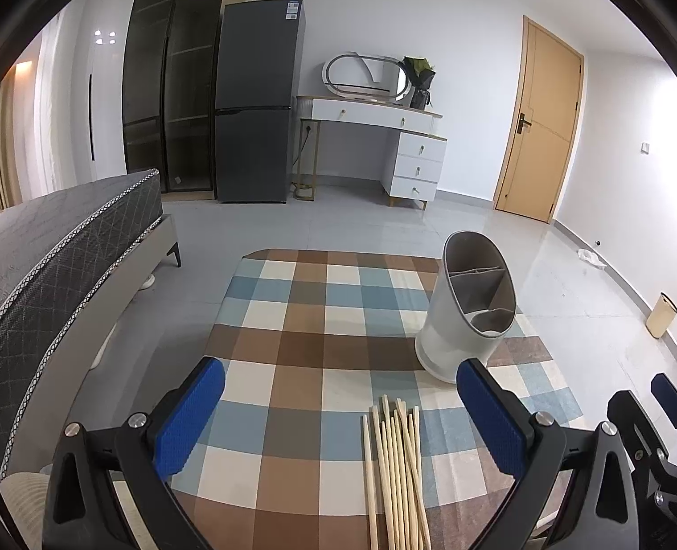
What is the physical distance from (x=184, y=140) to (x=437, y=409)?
2.01 meters

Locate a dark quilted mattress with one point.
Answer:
(64, 257)

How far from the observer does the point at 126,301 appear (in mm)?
682

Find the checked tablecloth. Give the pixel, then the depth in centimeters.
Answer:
[296, 338], 38.9 centimeters

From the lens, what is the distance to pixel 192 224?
4.708 feet

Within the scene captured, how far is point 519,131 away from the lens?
6.278 ft

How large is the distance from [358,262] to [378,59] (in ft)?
6.28

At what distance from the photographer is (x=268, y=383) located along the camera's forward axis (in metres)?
0.32

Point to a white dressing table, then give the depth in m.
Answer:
(417, 147), 1.636 m

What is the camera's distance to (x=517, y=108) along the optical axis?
178.1 centimetres

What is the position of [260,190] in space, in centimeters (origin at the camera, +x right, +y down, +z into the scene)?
(-51.5, -55.5, 170.4)

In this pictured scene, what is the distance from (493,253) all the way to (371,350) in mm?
220

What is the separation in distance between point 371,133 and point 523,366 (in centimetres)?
208.6

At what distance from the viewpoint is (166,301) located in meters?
0.89

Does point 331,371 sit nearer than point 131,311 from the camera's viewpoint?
Yes

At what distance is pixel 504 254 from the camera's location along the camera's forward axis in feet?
5.10

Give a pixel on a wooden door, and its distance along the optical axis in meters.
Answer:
(543, 128), 1.865 meters

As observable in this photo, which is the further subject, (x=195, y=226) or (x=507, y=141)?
(x=507, y=141)

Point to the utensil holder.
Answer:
[467, 311]

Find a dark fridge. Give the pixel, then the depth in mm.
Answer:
(256, 101), 1352 mm

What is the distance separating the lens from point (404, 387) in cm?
33.2

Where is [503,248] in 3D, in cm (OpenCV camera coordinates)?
(111.9, -18.5, 161.9)

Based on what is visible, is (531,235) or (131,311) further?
(531,235)
